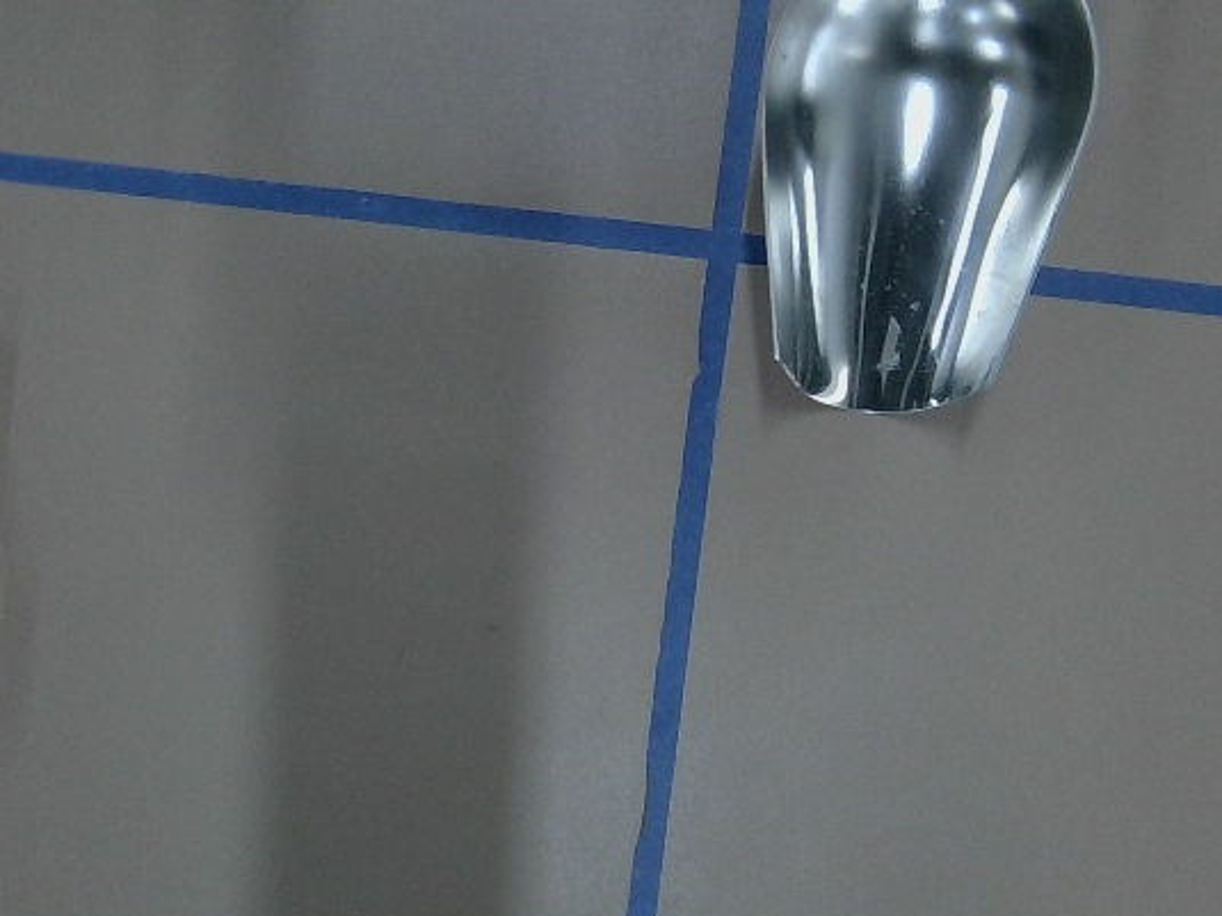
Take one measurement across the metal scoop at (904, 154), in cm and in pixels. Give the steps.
True span ≈ 9.4 cm
Endpoints: (761, 154), (1079, 154)
Apparent span = 1079 - 761 = 318 px
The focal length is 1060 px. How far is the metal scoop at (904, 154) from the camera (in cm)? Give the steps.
Depth = focal length * true span / apparent span = 1060 * 9.4 / 318 = 31.3 cm
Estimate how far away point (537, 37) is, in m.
0.36
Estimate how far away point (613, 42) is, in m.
0.36
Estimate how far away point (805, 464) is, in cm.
35.7
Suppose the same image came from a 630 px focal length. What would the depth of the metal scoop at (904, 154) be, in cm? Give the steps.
Depth = focal length * true span / apparent span = 630 * 9.4 / 318 = 18.6 cm
